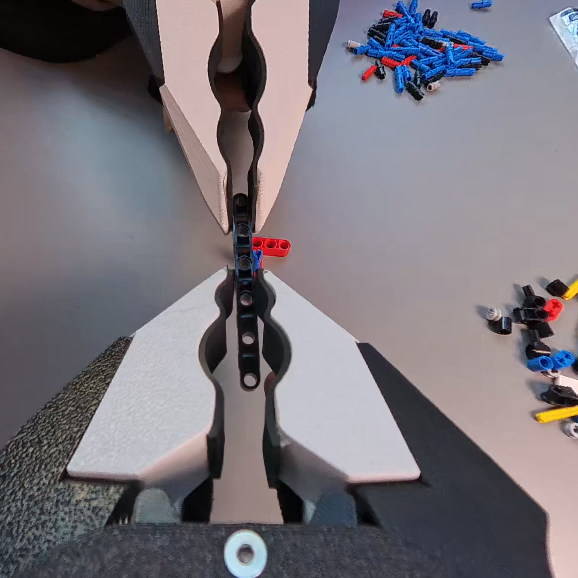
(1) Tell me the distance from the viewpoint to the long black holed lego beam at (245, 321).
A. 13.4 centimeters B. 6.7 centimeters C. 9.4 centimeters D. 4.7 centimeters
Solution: A
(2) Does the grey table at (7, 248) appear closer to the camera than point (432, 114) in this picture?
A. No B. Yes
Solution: B
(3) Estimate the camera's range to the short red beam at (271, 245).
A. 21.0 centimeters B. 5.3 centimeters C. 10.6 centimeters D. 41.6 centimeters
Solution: A
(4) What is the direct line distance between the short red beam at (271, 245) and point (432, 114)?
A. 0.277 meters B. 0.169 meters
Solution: B
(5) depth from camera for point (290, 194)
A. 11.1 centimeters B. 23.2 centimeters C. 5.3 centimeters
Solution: B
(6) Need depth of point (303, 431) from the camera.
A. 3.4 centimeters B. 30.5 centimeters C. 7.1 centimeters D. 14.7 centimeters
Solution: C
